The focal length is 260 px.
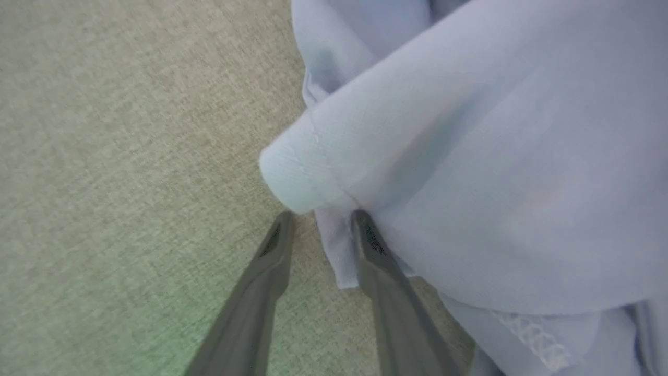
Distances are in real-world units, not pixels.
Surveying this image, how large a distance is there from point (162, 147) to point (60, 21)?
0.223 feet

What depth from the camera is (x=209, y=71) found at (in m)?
0.095

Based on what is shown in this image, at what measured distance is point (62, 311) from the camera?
7.9 cm

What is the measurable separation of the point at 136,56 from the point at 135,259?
74 mm

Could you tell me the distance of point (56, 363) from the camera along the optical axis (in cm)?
7.6

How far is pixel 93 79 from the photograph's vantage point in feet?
0.296

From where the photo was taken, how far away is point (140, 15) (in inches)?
3.76

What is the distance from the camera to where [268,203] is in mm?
90

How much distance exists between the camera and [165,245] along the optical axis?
0.274ft

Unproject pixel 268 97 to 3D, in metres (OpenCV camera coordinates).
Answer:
(-0.024, -0.031, 0.096)

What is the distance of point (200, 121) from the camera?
0.300 ft

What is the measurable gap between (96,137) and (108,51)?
0.111ft

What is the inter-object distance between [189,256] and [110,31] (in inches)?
3.57

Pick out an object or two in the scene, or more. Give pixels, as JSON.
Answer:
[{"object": "hem", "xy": [334, 256]}]

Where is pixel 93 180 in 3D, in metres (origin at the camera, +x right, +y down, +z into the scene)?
(-0.080, -0.001, 0.084)
